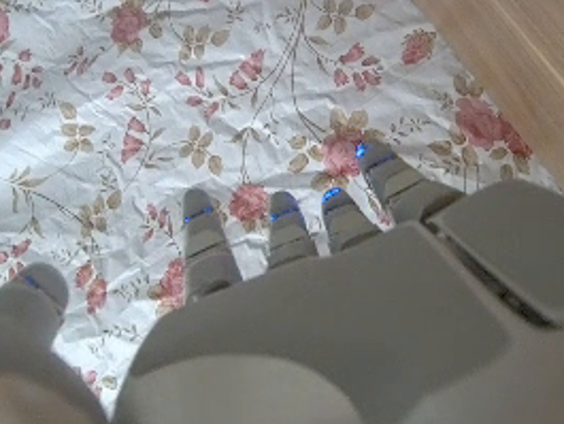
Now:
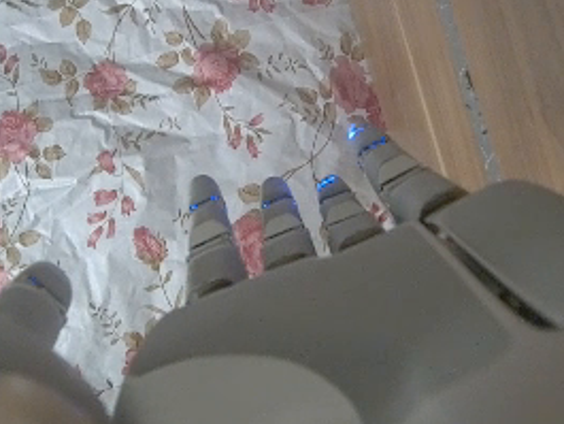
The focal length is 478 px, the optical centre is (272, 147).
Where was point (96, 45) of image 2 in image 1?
[230, 174]
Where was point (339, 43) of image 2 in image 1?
[454, 87]
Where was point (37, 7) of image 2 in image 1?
[171, 160]
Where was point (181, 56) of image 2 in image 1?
[310, 155]
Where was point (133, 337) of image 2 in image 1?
out of view
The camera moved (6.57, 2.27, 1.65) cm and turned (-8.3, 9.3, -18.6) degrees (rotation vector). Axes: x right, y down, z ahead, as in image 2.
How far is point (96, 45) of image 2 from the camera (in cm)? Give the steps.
Match in image 1: (230, 174)
Lens distortion: small, but non-square pixels can throw off triangulation
Depth by eye ~ 54.8 cm
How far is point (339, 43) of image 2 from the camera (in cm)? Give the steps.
Match in image 1: (454, 87)
Lens distortion: small, but non-square pixels can throw off triangulation
Depth by eye ~ 55.6 cm
